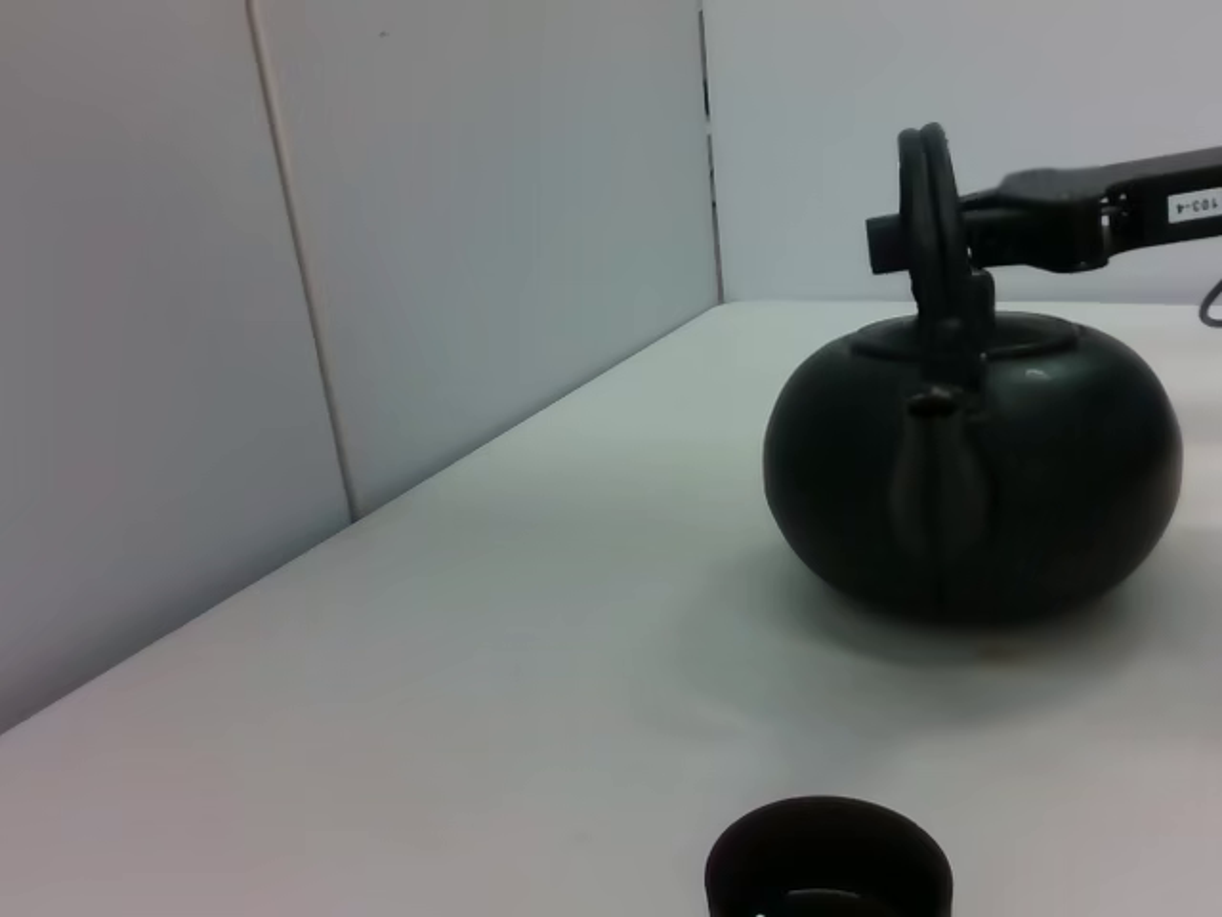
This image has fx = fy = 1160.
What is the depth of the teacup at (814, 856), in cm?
24.5
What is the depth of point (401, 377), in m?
0.56
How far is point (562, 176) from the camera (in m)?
0.66
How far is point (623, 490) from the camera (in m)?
0.54
